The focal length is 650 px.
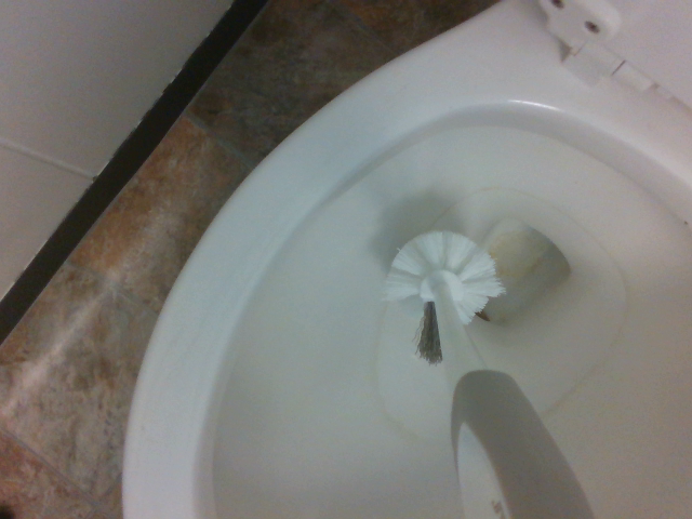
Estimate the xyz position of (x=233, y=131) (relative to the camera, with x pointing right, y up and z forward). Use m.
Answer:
(-0.125, 0.133, 0.717)

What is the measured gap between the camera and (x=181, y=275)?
13.69 inches

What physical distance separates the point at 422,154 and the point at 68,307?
47.5 centimetres

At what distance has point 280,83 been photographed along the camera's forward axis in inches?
28.27

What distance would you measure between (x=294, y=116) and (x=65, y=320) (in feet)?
1.09

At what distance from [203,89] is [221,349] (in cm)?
43.7

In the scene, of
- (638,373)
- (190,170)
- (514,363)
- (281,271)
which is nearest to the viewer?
(281,271)

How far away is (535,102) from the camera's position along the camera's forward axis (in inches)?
13.95

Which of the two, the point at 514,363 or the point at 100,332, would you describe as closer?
the point at 514,363

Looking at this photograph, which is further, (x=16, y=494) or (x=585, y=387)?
(x=16, y=494)

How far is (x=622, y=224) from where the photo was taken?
45.9 centimetres

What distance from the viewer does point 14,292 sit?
647 millimetres

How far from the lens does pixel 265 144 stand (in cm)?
72.1

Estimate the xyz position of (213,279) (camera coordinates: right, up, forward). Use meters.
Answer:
(-0.070, -0.014, 0.342)

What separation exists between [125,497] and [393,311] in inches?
9.27

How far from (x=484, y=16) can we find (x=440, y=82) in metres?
0.04

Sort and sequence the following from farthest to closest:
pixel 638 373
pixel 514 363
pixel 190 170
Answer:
pixel 190 170 > pixel 514 363 > pixel 638 373

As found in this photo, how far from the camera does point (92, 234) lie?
70.5 cm

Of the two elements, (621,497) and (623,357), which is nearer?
(621,497)

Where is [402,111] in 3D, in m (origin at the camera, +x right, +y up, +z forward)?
(0.029, 0.075, 0.349)

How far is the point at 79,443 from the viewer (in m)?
0.72

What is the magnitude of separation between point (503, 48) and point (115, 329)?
53.5 centimetres

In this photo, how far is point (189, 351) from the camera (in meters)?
0.34
